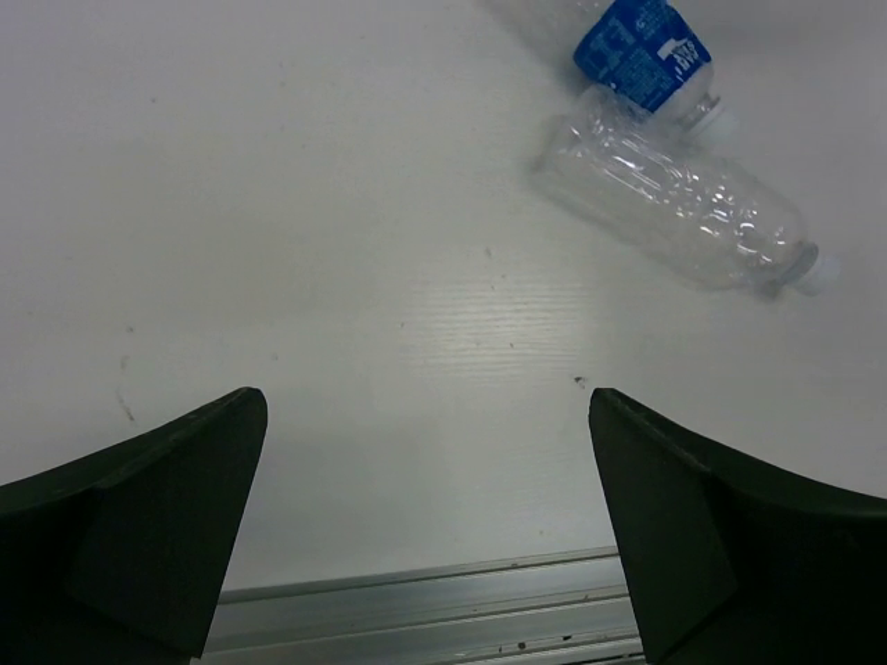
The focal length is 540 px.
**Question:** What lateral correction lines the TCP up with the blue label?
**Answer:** 13.0 centimeters right.

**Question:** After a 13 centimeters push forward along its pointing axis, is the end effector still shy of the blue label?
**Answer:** Yes.

